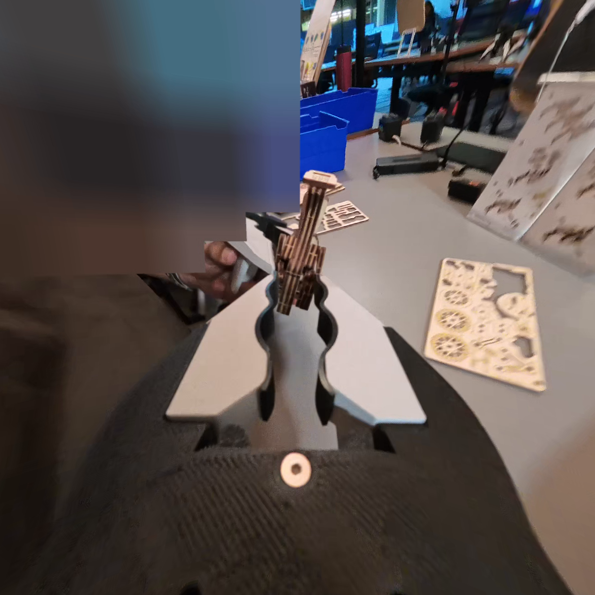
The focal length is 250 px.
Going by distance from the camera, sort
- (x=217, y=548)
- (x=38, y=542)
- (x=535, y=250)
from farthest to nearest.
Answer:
(x=535, y=250)
(x=38, y=542)
(x=217, y=548)

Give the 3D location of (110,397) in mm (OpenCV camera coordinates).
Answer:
(-165, 88, 220)

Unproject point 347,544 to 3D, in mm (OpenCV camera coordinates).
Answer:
(8, 41, 41)

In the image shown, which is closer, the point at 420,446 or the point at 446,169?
the point at 420,446

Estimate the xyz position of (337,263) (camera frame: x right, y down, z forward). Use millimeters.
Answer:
(59, -51, 372)

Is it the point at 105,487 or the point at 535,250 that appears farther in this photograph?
the point at 535,250

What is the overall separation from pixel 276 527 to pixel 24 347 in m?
0.232

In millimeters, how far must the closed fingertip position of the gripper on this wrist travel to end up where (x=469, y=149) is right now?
693

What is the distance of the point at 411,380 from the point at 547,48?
514 mm

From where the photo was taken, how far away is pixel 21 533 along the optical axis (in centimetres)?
14.4

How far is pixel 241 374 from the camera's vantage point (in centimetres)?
7.4

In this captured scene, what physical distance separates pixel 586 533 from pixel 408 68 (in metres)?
3.090

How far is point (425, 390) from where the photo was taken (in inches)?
2.76

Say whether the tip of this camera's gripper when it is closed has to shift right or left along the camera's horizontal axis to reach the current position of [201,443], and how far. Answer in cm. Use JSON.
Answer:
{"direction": "left", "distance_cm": 2.3}

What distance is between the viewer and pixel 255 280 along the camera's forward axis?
25.7cm

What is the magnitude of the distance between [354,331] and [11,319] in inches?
9.41

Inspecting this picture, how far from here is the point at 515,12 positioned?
11.231ft

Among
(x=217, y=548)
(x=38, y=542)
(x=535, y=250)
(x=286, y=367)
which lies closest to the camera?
(x=217, y=548)

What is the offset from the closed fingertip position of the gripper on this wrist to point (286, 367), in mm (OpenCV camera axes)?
(-12, 87, 109)

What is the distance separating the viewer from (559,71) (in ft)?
1.016

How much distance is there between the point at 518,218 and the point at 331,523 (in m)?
0.445

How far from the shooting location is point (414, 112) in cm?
288.8

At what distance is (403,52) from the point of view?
90.09 inches

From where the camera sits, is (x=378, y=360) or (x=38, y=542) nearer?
(x=378, y=360)

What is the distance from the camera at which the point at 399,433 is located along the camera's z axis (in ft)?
0.197

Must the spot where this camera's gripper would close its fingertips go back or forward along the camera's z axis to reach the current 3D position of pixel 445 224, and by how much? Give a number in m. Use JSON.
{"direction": "forward", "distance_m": 0.247}

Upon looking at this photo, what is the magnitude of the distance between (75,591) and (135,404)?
34 mm
